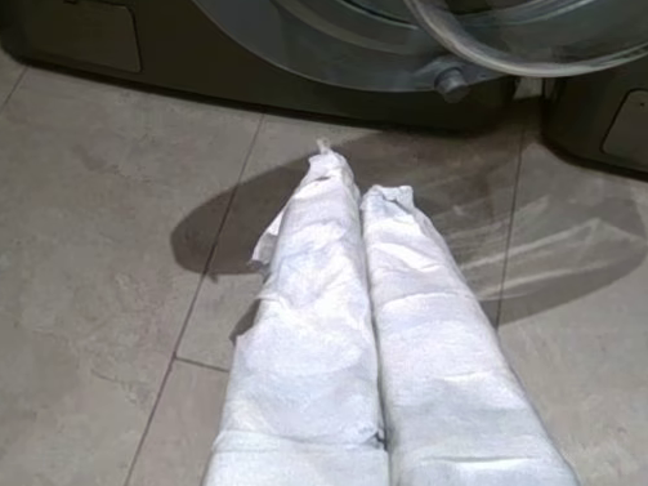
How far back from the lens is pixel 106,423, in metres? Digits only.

0.918

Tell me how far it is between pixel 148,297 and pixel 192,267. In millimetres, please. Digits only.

66

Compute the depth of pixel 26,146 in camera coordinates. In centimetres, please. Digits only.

114.3

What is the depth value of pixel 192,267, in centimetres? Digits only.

103.9

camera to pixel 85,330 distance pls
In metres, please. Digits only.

0.983

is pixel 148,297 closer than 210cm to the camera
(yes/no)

Yes.

